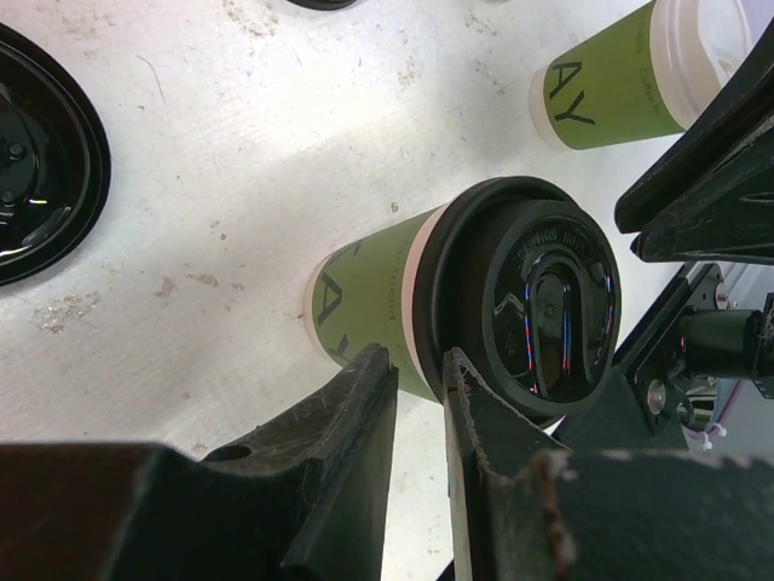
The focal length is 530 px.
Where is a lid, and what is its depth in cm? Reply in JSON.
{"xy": [15, 133], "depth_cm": 17.8}
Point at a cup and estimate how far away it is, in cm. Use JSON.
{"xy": [627, 90], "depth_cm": 30.3}
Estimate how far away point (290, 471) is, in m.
0.06
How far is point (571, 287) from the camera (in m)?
0.18
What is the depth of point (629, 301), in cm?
44.0
